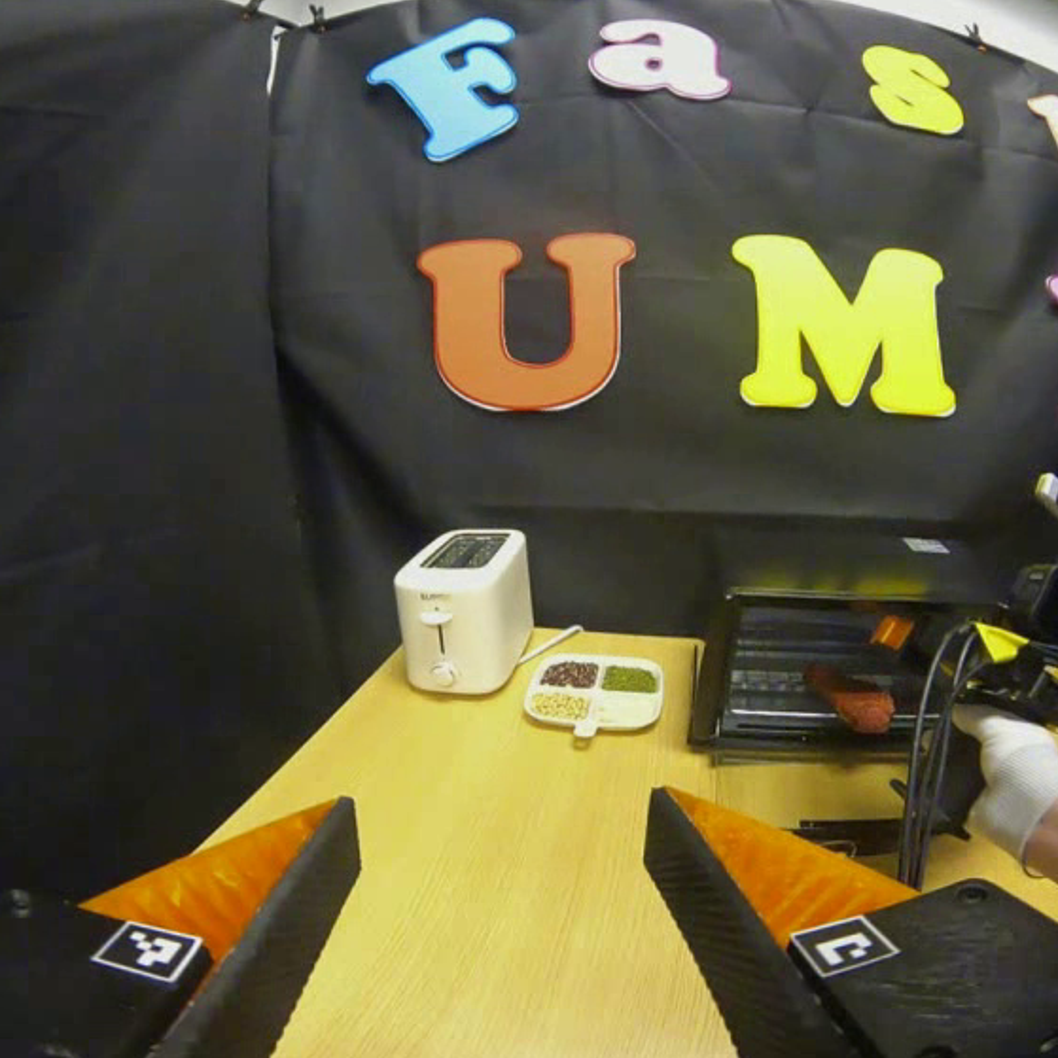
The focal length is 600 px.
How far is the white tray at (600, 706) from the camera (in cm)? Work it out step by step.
Physical size ~ 15.2 cm
Edges: (523, 697), (663, 697)
Apparent size = 663 - 523 = 140 px
Distance from the camera = focal length * physical size / apparent size = 600 * 15.2 / 140 = 65.1 cm
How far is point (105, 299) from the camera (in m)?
0.553
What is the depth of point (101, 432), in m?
0.601
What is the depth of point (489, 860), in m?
0.423
